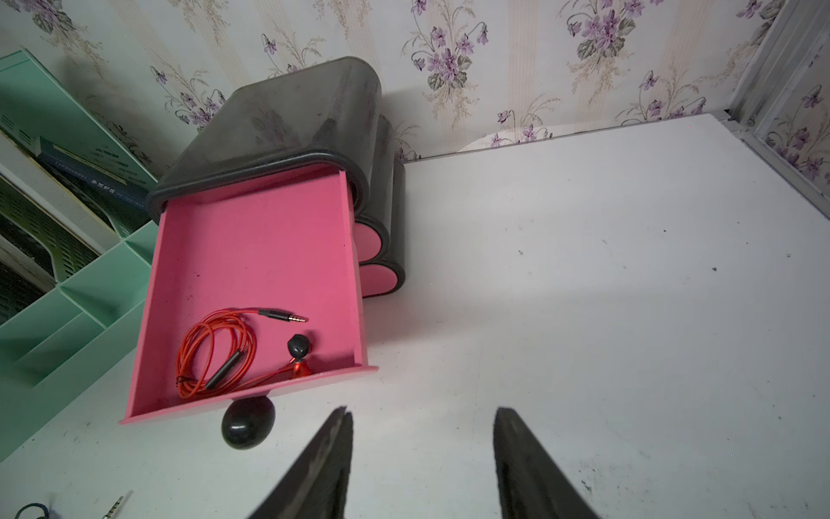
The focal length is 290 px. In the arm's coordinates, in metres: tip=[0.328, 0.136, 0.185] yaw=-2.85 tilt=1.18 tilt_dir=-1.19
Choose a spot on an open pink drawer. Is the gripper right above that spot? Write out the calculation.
Open pink drawer: at (251, 251)
Spot straight below the gripper: (468, 483)
Error right in the image ≈ -0.165 m
Error up in the image ≈ 0.148 m
Image right, in the arm's axes = (cos(yaw), sin(yaw)) = (cos(-2.85), sin(-2.85)) = (-0.958, -0.287)
Image up, in the arm's axes = (-sin(yaw), cos(yaw)) = (0.287, -0.958)
Move = error right * image right + error up * image up = -0.165 * (-0.958, -0.287) + 0.148 * (0.287, -0.958) = (0.201, -0.094) m
New position = tip + move = (0.328, 0.136) + (0.201, -0.094) = (0.529, 0.042) m
Length of the move = sqrt(0.201^2 + (-0.094)^2) = 0.222 m
Lined up (within 0.02 m)? 0.222 >= 0.02, so no
